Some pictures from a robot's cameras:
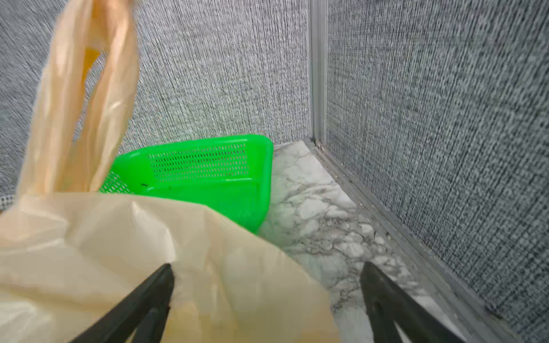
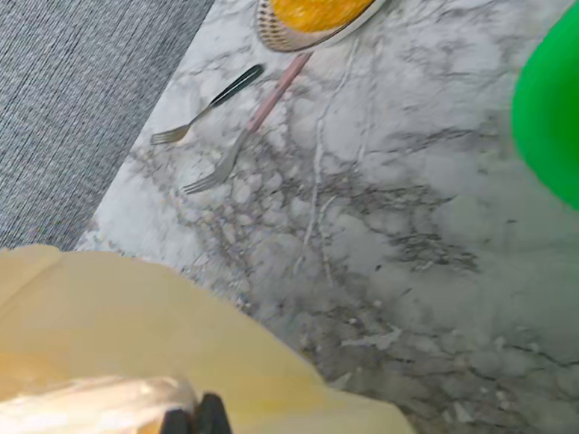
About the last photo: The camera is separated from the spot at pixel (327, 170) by 509 mm.
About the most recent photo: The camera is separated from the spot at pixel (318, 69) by 580 mm.
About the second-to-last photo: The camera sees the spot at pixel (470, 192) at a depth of 240 mm.
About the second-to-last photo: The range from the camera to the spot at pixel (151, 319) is 80 mm.
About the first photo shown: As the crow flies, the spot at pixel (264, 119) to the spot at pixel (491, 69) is 398 mm.
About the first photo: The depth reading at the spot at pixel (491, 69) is 197 mm.
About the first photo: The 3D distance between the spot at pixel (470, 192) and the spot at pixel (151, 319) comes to 344 mm.
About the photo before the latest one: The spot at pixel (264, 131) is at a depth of 531 mm.
